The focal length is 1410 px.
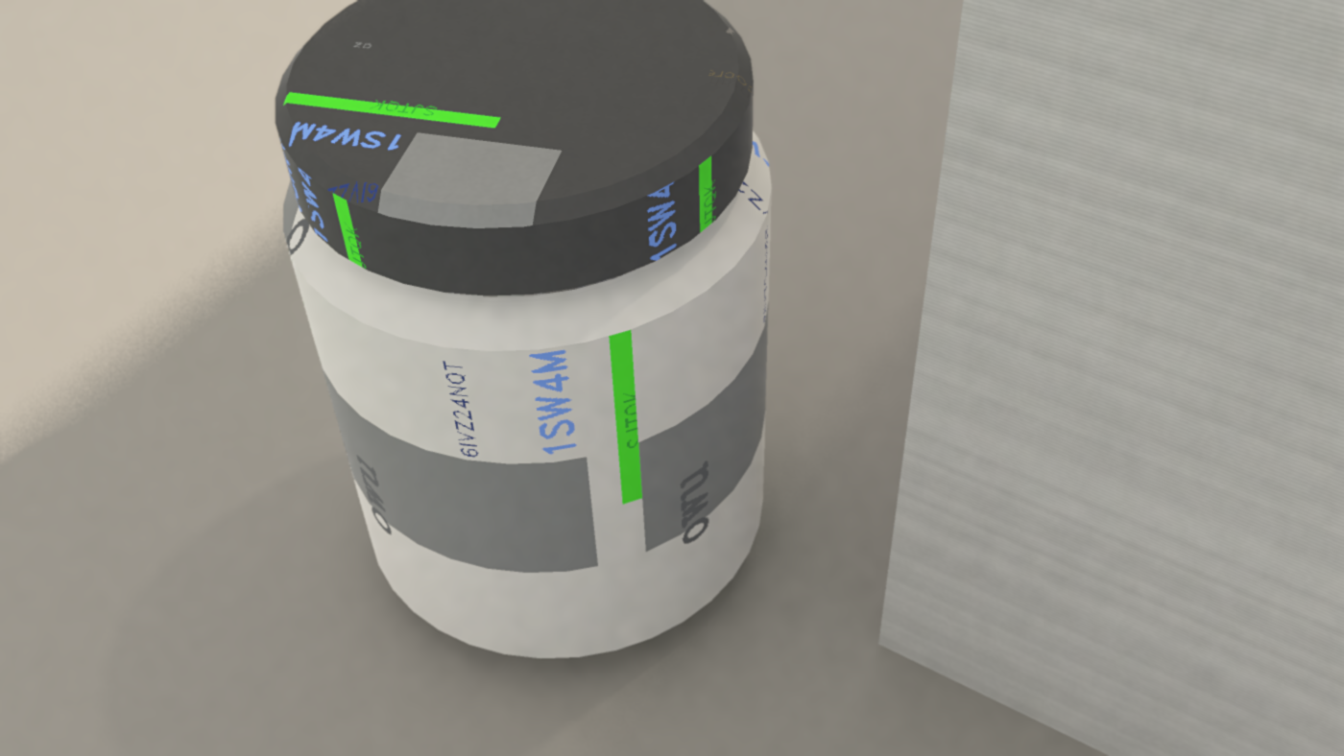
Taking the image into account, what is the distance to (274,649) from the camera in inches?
9.50

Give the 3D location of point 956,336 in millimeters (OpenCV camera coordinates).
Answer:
(37, -5, 184)

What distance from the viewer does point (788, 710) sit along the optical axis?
230 millimetres

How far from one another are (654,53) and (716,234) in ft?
0.09

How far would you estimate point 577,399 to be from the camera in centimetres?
19.0

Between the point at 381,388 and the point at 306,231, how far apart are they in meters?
0.02

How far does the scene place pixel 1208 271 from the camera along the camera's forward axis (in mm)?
157

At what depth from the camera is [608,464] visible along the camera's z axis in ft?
0.66

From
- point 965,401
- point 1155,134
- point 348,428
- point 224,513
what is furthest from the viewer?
point 224,513

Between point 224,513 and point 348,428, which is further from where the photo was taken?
point 224,513

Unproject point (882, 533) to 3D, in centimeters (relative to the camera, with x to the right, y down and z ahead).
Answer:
(3.8, 2.8, 25.5)

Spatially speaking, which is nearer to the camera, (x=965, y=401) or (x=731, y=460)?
(x=965, y=401)

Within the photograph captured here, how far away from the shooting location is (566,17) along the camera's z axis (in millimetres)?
202

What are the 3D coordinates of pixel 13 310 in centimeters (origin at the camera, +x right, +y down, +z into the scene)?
(-14.3, -1.5, 30.6)

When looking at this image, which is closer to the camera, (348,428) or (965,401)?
(965,401)

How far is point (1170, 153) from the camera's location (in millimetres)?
151

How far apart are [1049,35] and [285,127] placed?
9.8 cm

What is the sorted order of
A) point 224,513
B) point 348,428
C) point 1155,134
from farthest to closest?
point 224,513 → point 348,428 → point 1155,134

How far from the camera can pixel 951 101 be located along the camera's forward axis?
0.531 ft

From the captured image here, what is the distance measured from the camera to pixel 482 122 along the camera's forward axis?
0.603 ft

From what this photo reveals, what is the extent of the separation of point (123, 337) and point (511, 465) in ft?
0.46

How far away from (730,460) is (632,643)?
3.7 centimetres

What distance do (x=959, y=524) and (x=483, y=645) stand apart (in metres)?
0.08
